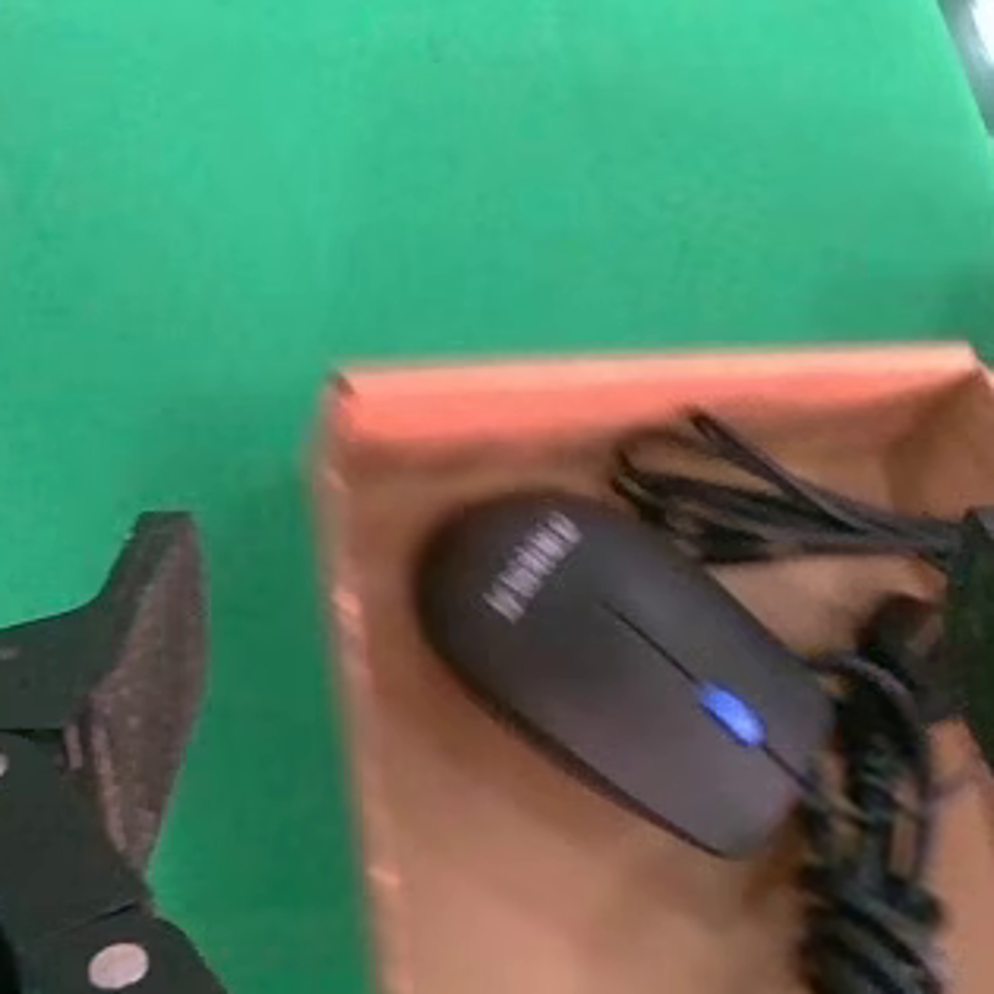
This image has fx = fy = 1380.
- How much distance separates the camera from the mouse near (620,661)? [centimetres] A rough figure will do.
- roughly 32 cm
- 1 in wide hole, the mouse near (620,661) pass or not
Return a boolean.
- false
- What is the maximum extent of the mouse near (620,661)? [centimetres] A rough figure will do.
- roughly 11 cm
